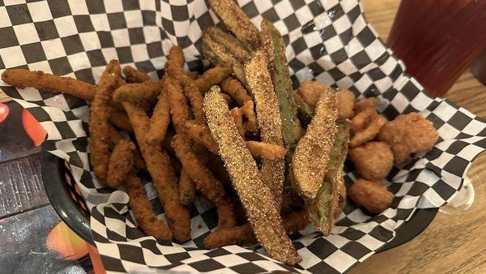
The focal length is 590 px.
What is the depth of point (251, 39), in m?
0.440
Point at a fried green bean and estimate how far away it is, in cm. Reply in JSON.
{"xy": [102, 122], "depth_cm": 40.6}
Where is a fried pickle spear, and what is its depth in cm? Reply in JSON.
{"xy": [248, 181], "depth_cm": 36.4}
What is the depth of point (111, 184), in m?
0.400
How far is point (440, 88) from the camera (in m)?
0.526
